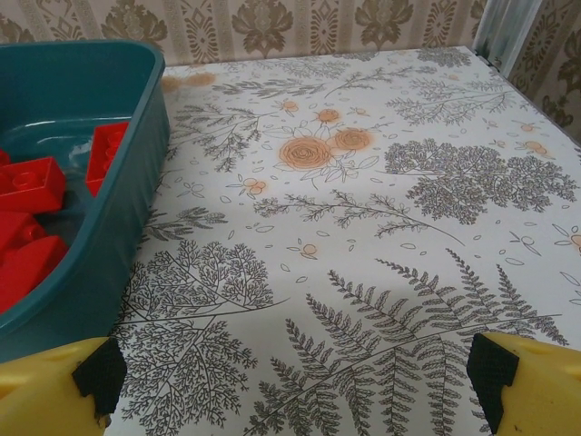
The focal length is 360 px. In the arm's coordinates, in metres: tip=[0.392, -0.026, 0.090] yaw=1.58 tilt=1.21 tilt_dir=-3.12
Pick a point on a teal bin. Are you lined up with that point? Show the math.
Teal bin: pixel (127, 201)
Spot straight below the gripper: (301, 429)
Error right in the picture ≈ -0.085 m
Error up in the picture ≈ 0.093 m
Picture right, in the arm's axes = (cos(yaw), sin(yaw)) = (cos(1.58), sin(1.58)) = (-0.009, 1.000)
Picture up, in the arm's axes = (-sin(yaw), cos(yaw)) = (-1.000, -0.009)
Move = error right × picture right + error up × picture up = -0.085 × (-0.009, 1.000) + 0.093 × (-1.000, -0.009) = (-0.092, -0.086) m
New position = tip + move = (0.392, -0.026) + (-0.092, -0.086) = (0.300, -0.112) m
Length of the move = √((-0.092)² + (-0.086)²) = 0.126 m
Lined up (within 0.02 m)? 0.126 ≥ 0.02, so no
